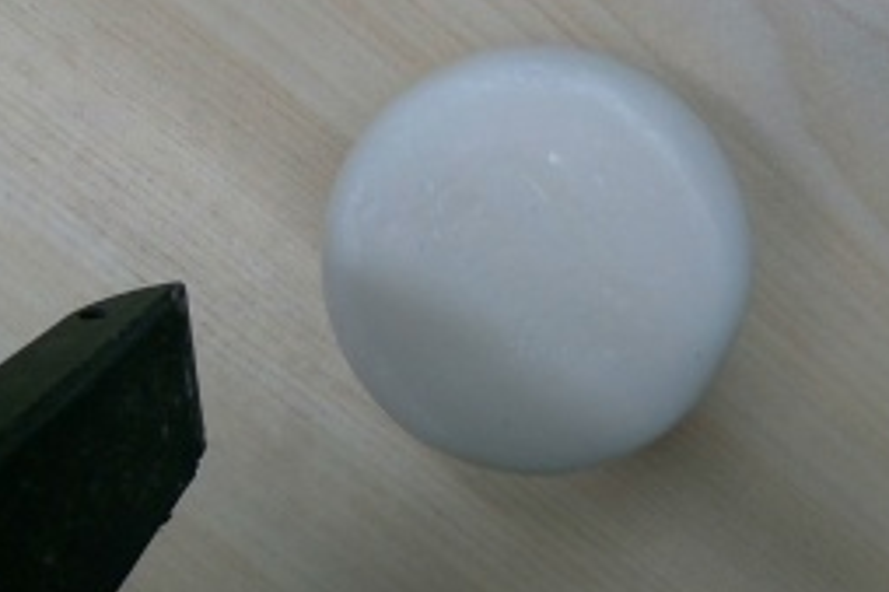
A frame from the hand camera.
Please work out how wide the round white soap is. Answer: 62 millimetres
Can you tell how far the round white soap is from the camera? Answer: 109 millimetres
